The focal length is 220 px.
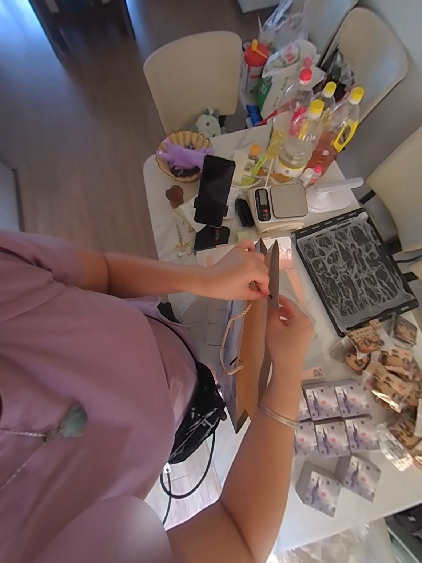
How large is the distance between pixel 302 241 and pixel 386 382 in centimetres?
49.4

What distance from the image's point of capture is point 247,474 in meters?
0.297

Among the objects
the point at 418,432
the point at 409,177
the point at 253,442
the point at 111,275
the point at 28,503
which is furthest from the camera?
the point at 409,177

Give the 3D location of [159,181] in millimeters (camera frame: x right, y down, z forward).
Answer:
(-188, -366, 795)

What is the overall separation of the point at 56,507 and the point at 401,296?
960 millimetres

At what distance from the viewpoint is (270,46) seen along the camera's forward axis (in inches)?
41.85

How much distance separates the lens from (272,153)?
839mm

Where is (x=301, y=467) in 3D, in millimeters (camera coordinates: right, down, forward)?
(259, 533, 624)

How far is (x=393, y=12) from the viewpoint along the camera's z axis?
4.042ft

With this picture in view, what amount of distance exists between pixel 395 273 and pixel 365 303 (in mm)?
156

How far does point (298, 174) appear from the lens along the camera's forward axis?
0.761 m

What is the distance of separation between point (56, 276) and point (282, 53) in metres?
1.345

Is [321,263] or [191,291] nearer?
[191,291]

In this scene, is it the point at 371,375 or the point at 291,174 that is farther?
the point at 291,174

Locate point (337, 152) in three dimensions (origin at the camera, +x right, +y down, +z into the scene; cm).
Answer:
(41.5, -42.3, 71.6)

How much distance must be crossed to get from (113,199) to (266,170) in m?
1.452

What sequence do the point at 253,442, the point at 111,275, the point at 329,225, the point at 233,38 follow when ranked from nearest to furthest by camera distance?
1. the point at 253,442
2. the point at 111,275
3. the point at 329,225
4. the point at 233,38

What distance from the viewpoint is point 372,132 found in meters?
1.069

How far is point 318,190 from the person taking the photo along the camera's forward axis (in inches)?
29.37

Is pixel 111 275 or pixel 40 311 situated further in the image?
pixel 111 275

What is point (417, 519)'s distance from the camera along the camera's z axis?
85.5cm

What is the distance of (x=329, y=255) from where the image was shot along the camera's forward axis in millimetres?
772

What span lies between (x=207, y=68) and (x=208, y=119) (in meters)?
0.188
